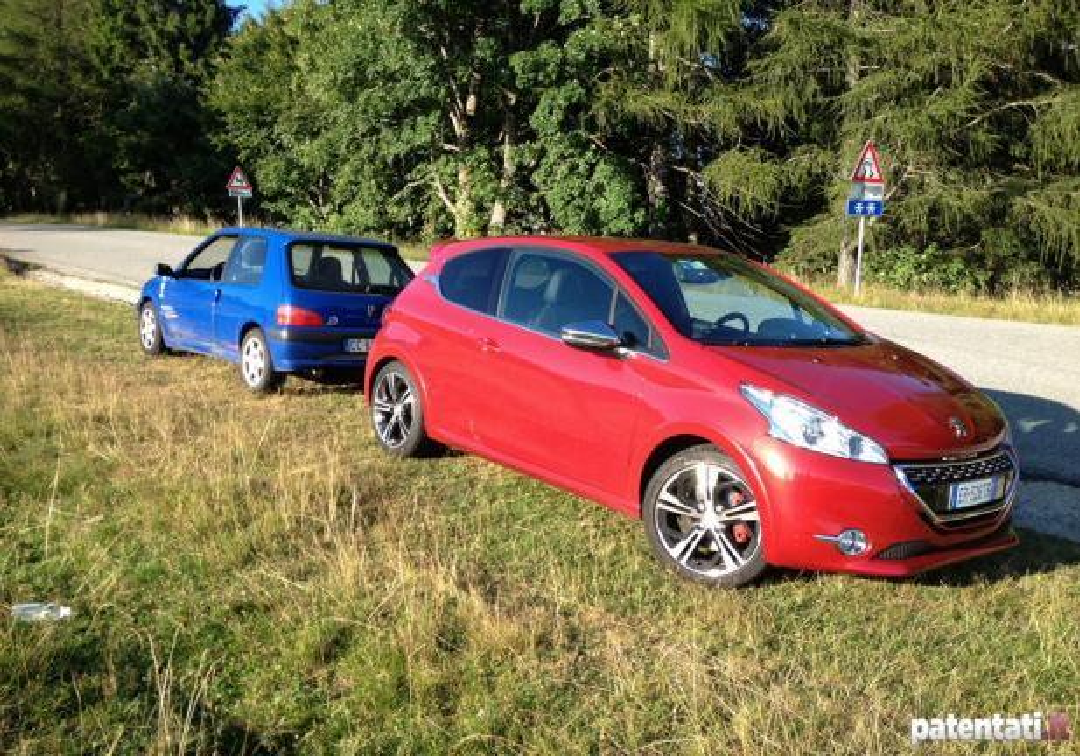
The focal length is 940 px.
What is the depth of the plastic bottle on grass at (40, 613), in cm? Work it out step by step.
Opposite edges: (9, 611), (72, 611)
Real span ≈ 25.4 cm
Span in pixels = 72 - 9 = 63 px
Depth = focal length · real span / span in pixels = 940 · 25.4 / 63 = 379.0 cm
